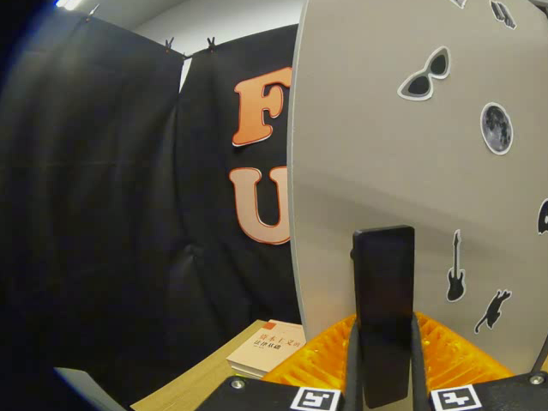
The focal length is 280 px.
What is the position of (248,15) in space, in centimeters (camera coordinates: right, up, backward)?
(-25.8, 104.5, -111.2)

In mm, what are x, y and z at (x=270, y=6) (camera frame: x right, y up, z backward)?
(-151, 1060, -1039)

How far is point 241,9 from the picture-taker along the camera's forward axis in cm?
116.4

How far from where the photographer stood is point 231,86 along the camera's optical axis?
3.023 ft

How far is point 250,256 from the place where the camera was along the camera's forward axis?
90.4 centimetres

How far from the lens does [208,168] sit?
97.6cm

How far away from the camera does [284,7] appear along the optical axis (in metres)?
1.001

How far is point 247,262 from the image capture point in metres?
0.913

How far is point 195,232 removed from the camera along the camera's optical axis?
3.340 ft

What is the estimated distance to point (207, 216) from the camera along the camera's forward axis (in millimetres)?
988

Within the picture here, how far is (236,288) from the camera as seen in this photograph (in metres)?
0.945
